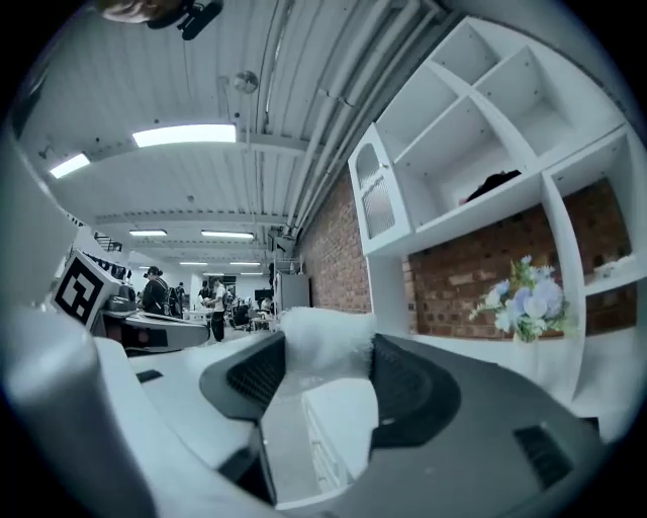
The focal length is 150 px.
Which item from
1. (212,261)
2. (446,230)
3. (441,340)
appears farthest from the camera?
(212,261)

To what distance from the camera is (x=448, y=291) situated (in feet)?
1.92

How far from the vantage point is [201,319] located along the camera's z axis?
2.62m

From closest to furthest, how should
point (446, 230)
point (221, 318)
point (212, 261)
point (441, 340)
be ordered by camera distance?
point (446, 230) → point (441, 340) → point (221, 318) → point (212, 261)

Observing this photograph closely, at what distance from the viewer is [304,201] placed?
2173 millimetres

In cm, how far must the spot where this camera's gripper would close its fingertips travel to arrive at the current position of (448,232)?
58.4

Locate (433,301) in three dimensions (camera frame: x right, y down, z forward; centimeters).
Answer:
(52.9, 20.7, 65.6)

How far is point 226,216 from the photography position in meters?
2.73

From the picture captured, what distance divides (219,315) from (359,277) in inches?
127.18

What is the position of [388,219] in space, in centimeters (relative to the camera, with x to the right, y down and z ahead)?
(24.6, -16.3, 57.0)

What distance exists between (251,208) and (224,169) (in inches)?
37.88

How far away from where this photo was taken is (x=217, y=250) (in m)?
3.55

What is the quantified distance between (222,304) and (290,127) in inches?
137.95

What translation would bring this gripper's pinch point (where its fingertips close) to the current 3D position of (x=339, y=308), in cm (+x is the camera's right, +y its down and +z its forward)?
(14.6, 47.4, 152.7)

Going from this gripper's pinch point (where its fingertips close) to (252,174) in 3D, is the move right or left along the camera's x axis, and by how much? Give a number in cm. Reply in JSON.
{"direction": "left", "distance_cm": 108.8}

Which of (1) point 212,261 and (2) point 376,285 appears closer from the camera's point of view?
(2) point 376,285

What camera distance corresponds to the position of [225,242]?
362.8 centimetres

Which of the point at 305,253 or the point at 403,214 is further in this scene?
the point at 305,253

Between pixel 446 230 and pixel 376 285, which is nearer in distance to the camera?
pixel 446 230

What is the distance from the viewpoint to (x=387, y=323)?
66.3 centimetres

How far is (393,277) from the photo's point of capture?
29.04 inches

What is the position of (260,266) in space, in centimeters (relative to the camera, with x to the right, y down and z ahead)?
(-174.7, 16.9, 384.2)

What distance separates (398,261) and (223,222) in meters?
3.21

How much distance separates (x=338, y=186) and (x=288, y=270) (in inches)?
69.94

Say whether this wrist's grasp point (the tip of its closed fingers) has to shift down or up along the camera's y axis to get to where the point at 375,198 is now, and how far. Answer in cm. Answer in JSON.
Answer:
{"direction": "up", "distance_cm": 33.0}

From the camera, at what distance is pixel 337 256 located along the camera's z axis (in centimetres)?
171.4

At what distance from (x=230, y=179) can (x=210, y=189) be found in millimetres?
482
